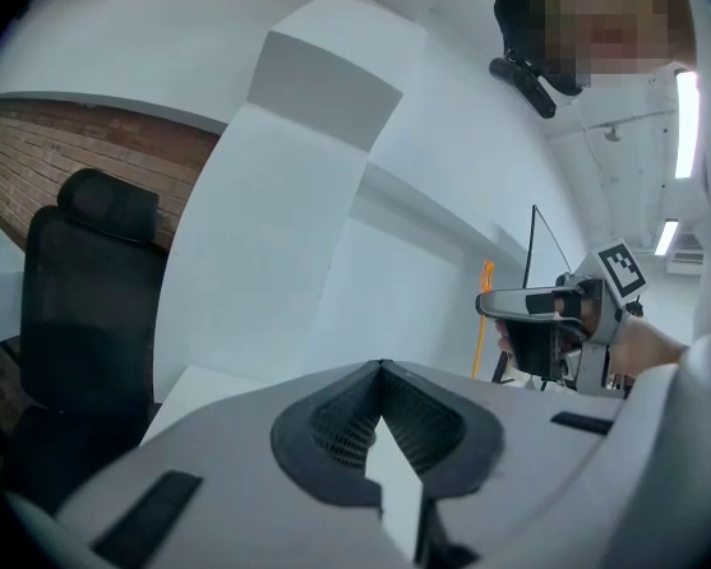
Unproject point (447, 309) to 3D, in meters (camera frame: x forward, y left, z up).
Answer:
(0.921, -0.469, -0.134)

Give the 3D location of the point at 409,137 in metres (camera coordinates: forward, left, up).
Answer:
(0.572, -0.187, 0.540)

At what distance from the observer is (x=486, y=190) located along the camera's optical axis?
2.457ft

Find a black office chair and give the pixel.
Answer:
(84, 288)

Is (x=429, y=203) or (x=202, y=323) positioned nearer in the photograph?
(x=202, y=323)

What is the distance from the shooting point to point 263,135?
407 mm

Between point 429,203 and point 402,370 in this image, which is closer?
point 402,370

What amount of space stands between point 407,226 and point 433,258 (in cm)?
20.2

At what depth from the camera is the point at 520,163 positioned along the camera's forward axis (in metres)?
0.886

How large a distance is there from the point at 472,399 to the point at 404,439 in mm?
47

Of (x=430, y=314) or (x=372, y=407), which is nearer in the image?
(x=372, y=407)

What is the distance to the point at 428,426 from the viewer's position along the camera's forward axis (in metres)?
0.068

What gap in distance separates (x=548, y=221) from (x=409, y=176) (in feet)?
4.939

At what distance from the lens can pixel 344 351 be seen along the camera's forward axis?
74.6 cm

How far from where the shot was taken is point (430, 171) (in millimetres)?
619

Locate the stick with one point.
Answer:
(479,348)

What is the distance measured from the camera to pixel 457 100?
0.648m

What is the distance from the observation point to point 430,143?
608mm

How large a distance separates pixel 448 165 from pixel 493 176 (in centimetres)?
36.4
